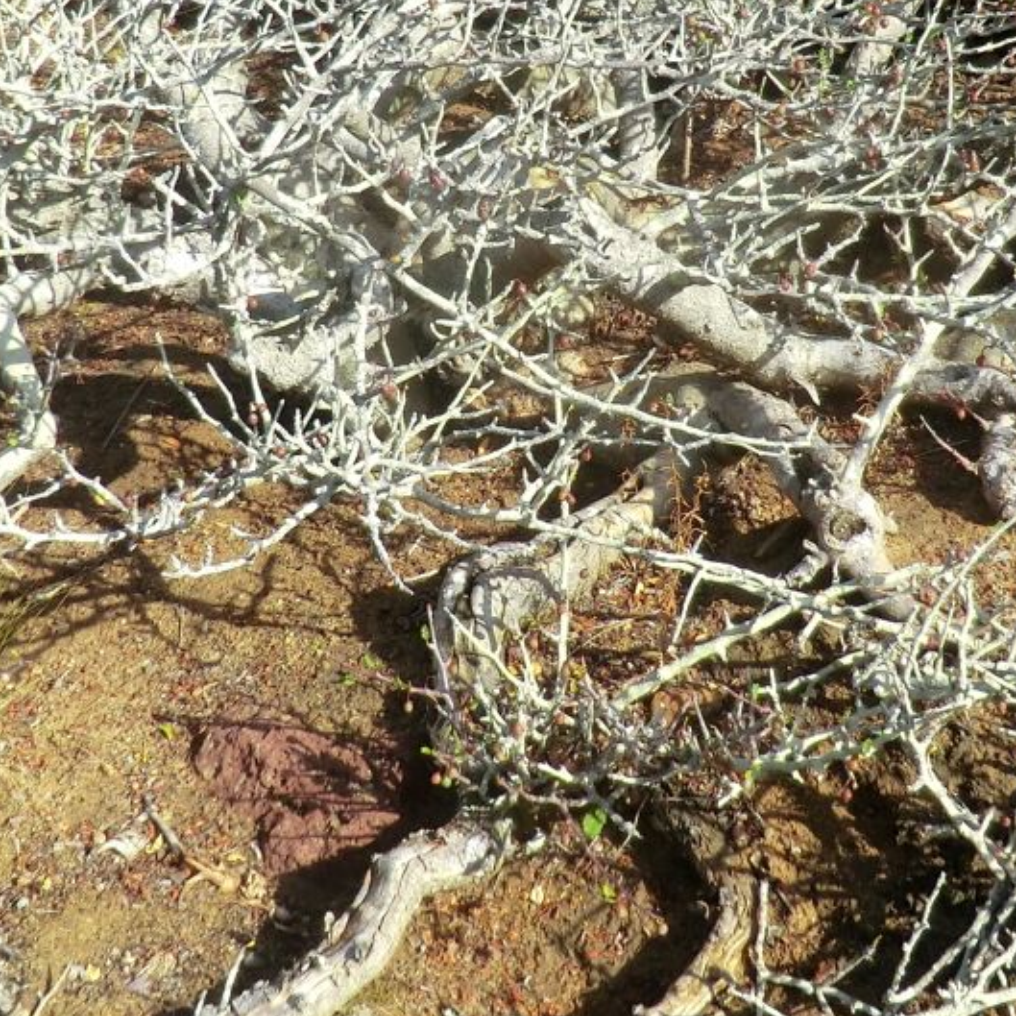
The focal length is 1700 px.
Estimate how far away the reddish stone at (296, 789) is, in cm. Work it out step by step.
Opposite edges: (209, 793), (397, 793)
Physical size ~ 30.3 cm
Size in pixels = 397 - 209 = 188 px
Distance = focal length * physical size / size in pixels = 1700 * 30.3 / 188 = 274.0 cm
